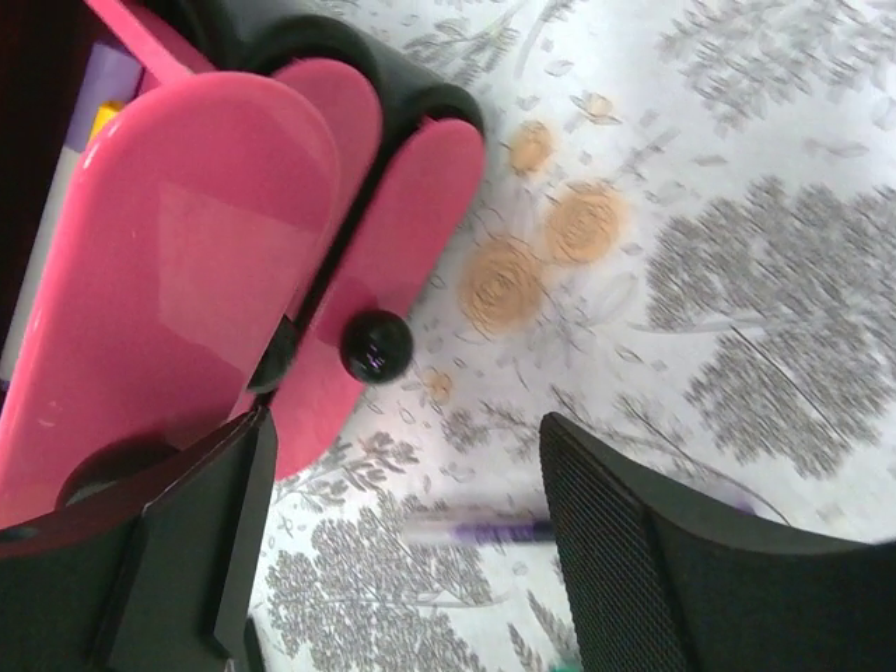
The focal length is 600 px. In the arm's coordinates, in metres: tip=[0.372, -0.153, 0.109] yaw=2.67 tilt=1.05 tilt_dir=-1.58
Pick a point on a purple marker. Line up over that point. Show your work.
Purple marker: at (441, 532)
Where the gripper would land: (568, 395)
Gap right in the picture ≈ -0.054 m
Gap up in the picture ≈ -0.060 m
Picture right, in the arm's axes = (cos(yaw), sin(yaw)) = (cos(2.67), sin(2.67)) = (-0.891, 0.454)
Picture up, in the arm's axes = (-sin(yaw), cos(yaw)) = (-0.454, -0.891)
Move = gap right × picture right + gap up × picture up = -0.054 × (-0.891, 0.454) + (-0.060) × (-0.454, -0.891) = (0.075, 0.029) m
Target = tip + move = (0.372, -0.153) + (0.075, 0.029) = (0.447, -0.124) m
Length of the move = √(0.075² + 0.029²) = 0.080 m
Lined up before moving (within 0.02 m)? 0.080 ≥ 0.02, so no
